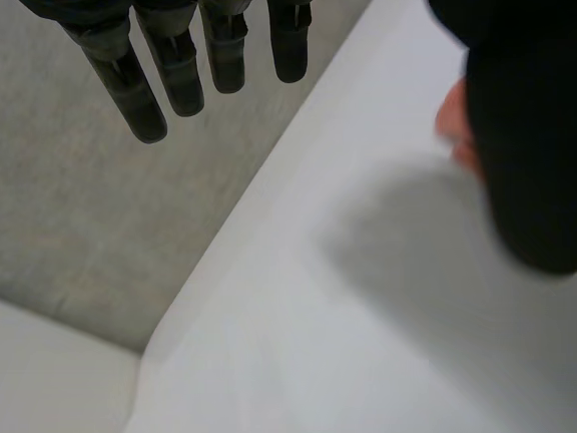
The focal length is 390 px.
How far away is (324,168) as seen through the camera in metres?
0.360

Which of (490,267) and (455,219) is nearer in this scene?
(490,267)

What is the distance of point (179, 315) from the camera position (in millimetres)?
518

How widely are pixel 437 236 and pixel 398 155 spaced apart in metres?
0.087

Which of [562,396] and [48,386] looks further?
[48,386]

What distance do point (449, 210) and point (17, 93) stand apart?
21.06 inches

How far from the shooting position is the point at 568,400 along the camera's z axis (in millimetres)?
109

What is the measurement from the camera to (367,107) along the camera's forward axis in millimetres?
356

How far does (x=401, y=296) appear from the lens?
0.611ft

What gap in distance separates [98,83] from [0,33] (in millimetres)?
113

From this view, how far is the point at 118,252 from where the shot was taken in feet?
1.874

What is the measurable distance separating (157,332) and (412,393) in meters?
0.498

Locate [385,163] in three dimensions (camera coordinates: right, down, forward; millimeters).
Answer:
(66, -36, 268)

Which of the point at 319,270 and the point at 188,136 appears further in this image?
the point at 188,136

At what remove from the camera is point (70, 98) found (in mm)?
510

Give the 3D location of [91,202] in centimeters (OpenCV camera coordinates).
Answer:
(-27.0, -1.9, 54.6)

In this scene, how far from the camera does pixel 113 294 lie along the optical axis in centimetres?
58.4

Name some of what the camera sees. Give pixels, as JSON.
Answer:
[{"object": "towel", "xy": [451, 124]}]
